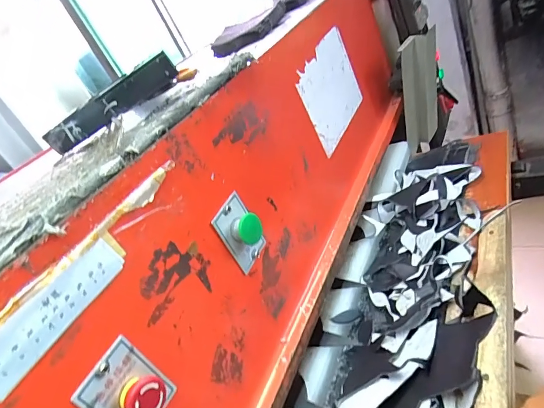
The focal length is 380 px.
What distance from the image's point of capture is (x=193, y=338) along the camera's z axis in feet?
1.333

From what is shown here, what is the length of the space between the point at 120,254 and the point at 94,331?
2.71 inches

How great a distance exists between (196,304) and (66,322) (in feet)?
0.459

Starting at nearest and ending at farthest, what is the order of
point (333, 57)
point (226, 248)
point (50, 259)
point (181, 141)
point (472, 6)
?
point (50, 259), point (181, 141), point (226, 248), point (333, 57), point (472, 6)

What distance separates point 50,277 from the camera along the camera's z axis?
0.292 meters

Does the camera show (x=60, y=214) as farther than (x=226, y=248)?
No

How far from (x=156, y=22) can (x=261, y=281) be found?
225.2cm

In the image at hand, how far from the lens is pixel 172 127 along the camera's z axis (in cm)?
40.5

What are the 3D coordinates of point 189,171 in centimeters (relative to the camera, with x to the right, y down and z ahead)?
(-9.2, -3.7, 42.1)

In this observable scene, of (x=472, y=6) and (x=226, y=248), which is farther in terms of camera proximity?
(x=472, y=6)

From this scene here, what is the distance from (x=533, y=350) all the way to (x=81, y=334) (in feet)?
5.185

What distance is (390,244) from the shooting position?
2.351 feet

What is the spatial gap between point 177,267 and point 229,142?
0.170m

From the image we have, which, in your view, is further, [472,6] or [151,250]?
[472,6]

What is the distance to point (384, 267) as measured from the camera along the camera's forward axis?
2.211ft

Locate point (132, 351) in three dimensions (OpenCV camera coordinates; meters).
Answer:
(-0.128, 0.135, 0.345)

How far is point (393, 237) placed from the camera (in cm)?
72.9

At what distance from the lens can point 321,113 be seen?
2.243 feet

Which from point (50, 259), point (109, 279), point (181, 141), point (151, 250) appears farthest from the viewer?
point (181, 141)

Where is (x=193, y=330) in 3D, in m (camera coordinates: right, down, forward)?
(-0.085, 0.137, 0.407)

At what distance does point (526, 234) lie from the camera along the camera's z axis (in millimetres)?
1744

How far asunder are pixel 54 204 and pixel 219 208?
18.4 cm

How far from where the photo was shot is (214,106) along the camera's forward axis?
1.489ft
